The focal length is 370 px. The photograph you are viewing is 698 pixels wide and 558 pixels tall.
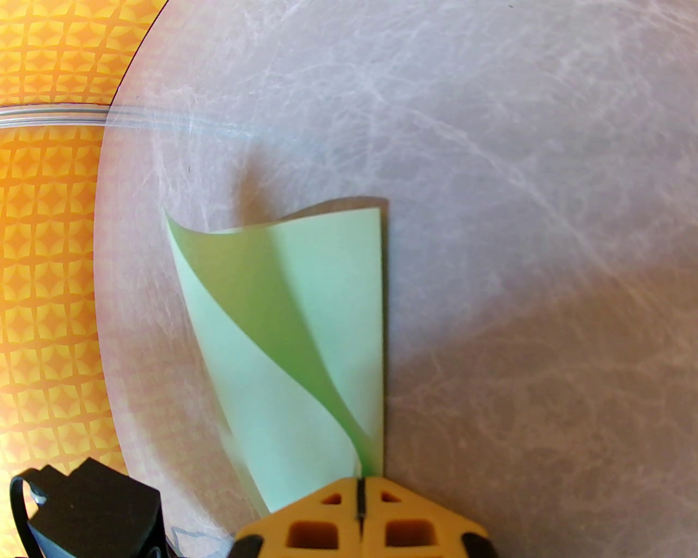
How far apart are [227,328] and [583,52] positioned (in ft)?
0.46

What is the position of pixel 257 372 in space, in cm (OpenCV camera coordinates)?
(-3.4, 2.4, 12.0)

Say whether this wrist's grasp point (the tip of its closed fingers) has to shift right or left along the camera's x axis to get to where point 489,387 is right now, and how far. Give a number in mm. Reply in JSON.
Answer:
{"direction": "right", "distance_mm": 23}

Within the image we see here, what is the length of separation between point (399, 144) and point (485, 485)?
0.08 m

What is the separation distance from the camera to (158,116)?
20.5 centimetres

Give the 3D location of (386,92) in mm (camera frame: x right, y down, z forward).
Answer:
(7, -49, 76)

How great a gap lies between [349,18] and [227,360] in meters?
0.13

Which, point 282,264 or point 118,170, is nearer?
point 282,264

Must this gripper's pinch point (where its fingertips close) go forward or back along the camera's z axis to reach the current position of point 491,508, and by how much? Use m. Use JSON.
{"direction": "back", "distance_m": 0.024}

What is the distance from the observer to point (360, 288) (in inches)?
3.37

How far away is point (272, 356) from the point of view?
11.3 centimetres

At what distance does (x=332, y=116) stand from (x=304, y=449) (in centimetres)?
9.8

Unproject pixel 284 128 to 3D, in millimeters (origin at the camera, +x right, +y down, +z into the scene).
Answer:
(-22, -53, 102)

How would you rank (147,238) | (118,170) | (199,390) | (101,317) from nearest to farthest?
(199,390)
(147,238)
(118,170)
(101,317)

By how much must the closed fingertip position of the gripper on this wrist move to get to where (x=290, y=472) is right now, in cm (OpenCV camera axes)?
(-2.5, 1.0, 2.5)

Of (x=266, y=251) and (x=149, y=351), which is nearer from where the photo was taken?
(x=266, y=251)

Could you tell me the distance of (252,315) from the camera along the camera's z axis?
0.389 feet

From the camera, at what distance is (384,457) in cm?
8.5

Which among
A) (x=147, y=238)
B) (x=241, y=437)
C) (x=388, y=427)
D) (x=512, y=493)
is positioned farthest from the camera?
(x=147, y=238)

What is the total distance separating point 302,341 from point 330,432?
2.7 centimetres

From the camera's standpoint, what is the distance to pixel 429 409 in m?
0.07

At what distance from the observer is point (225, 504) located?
0.17 meters

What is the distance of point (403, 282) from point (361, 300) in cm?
1.3

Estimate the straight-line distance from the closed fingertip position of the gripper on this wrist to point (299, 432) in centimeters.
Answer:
2.8

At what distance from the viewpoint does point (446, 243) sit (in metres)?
0.07

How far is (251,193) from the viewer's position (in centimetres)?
11.7

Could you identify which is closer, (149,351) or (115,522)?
(115,522)
